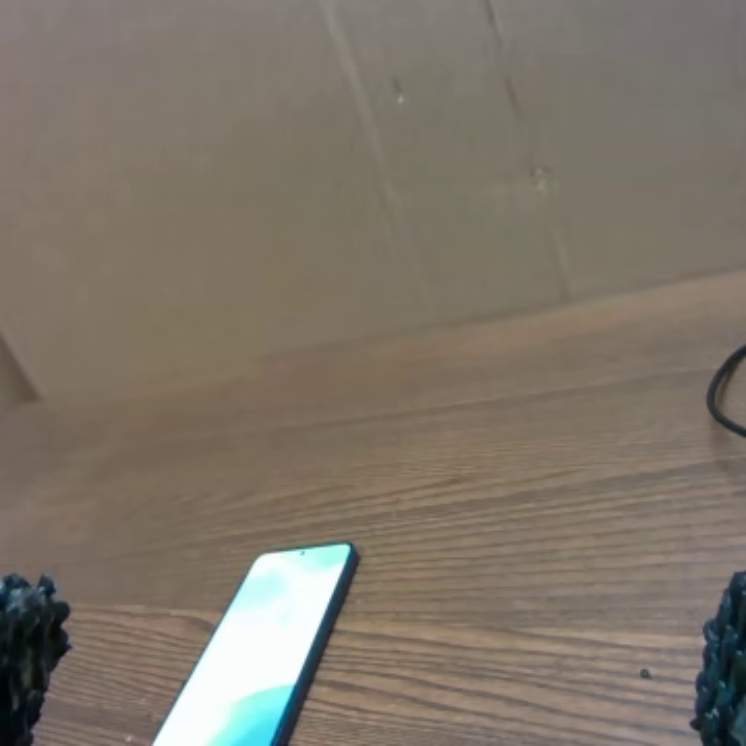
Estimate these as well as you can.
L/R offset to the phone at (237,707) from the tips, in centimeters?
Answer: Left by 7.7 centimeters.
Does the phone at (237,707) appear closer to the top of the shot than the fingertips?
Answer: No.
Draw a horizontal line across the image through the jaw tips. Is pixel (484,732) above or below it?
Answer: Below.
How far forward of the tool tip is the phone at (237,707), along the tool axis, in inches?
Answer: About 6.4 inches.
